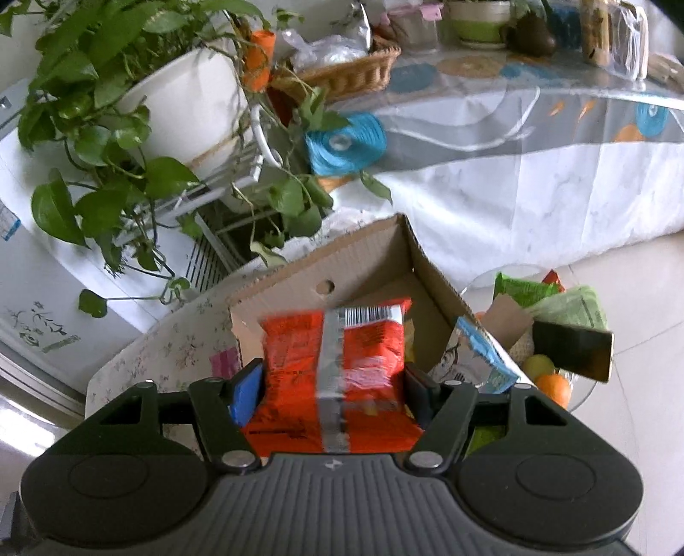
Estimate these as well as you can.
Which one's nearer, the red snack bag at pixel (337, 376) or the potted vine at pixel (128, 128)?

Pretty sure it's the red snack bag.

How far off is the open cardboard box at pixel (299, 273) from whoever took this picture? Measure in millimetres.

About 298 millimetres from the camera.

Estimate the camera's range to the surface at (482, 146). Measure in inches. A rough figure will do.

Around 15 inches.

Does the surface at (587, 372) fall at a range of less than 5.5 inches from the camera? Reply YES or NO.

NO

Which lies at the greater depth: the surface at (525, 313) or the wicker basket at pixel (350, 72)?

My answer is the surface at (525, 313).

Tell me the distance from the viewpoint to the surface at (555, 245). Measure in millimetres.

I'd say 530 millimetres.

